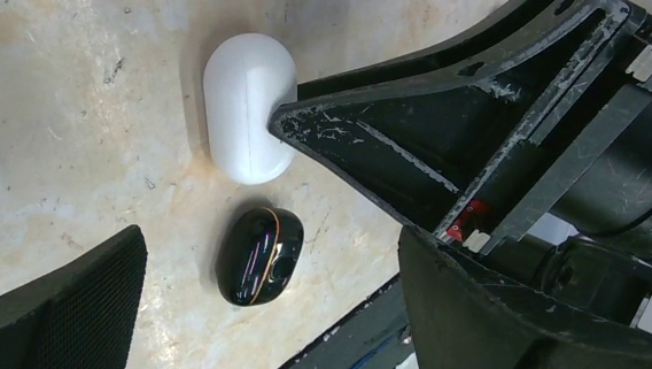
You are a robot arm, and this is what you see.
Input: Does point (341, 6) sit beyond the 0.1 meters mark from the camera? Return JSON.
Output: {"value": true}
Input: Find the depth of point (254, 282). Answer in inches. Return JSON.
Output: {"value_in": 9.7}
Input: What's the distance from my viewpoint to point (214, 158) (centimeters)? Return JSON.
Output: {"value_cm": 21.6}
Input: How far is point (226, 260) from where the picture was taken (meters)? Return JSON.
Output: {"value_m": 0.246}
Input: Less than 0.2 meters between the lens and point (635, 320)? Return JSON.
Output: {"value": false}
